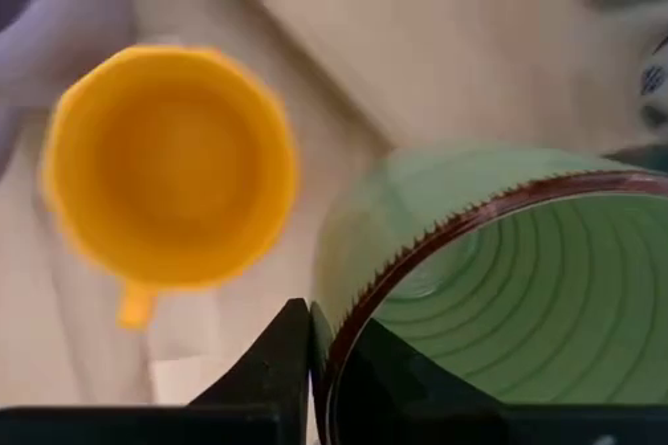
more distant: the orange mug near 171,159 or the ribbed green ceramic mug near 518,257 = the orange mug
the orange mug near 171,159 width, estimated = 89 mm
